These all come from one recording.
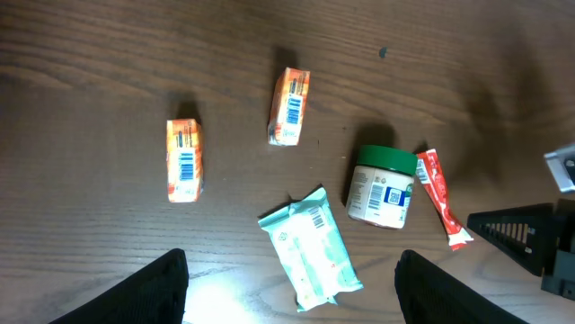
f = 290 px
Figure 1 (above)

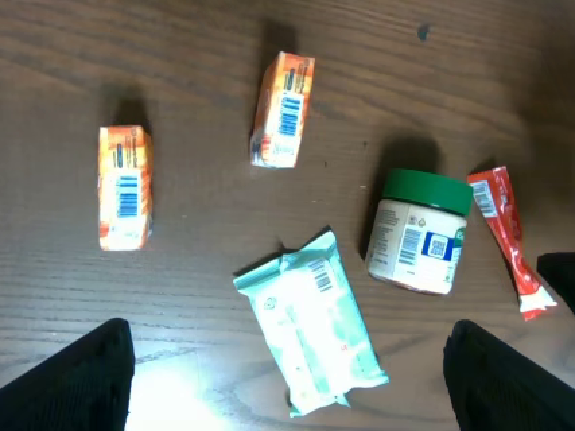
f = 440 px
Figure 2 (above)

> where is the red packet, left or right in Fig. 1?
right
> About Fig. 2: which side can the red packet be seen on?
right
